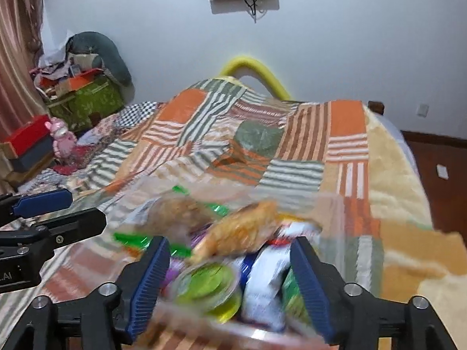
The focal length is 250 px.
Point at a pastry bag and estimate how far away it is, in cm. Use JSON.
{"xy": [243, 225], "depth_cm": 21.4}
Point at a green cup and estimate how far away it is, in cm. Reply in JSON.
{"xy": [208, 284], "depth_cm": 17.5}
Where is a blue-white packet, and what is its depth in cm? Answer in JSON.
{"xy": [267, 276], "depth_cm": 19.5}
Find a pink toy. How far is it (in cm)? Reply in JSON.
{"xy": [61, 138], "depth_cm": 95.3}
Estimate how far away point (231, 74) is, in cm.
149.8
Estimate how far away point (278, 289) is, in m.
0.197
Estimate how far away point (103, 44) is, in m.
1.389
